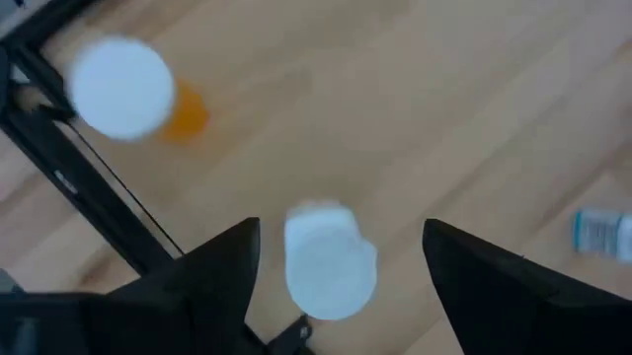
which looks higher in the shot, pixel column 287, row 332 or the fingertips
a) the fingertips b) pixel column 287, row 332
a
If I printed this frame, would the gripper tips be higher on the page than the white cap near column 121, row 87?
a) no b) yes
a
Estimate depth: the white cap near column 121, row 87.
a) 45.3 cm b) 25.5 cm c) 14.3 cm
c
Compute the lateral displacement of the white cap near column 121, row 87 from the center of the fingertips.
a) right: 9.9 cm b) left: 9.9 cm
b
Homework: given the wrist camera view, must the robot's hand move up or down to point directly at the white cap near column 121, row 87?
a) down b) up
b
